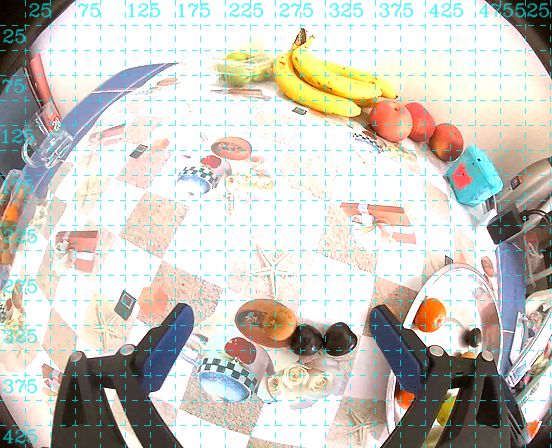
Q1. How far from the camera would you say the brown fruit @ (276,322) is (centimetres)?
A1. ~15.2cm

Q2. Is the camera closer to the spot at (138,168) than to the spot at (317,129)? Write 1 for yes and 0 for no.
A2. 1

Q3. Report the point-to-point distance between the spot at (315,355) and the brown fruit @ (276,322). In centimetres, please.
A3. ~5.2cm

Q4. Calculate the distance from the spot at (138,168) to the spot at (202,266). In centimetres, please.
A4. ~16.4cm

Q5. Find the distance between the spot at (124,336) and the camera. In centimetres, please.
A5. ~14.4cm

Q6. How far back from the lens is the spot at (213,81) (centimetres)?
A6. ~31.0cm

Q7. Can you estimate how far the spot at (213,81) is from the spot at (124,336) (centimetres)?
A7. ~43.7cm

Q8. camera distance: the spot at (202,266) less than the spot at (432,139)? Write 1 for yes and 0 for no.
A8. 1

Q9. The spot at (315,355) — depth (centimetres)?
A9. ~16.5cm

